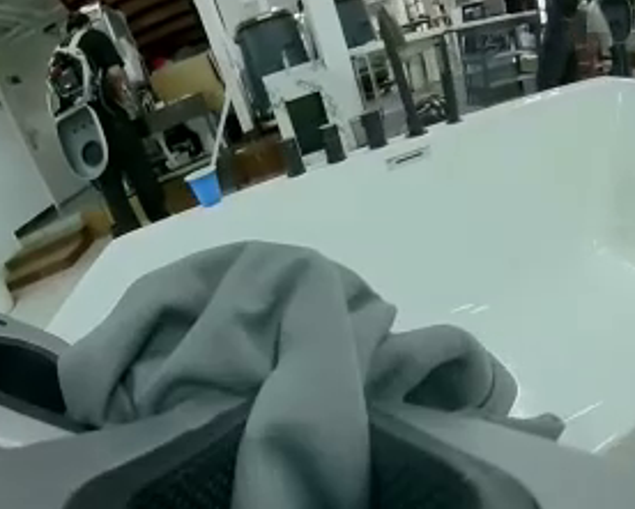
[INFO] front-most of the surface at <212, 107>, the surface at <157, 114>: The surface at <157, 114>
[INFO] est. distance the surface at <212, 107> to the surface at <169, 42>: 2.12 m
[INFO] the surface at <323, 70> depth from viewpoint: 2.22 m
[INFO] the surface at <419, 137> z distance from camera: 0.73 m
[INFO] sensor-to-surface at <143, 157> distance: 2.05 m
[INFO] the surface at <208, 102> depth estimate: 2.53 m
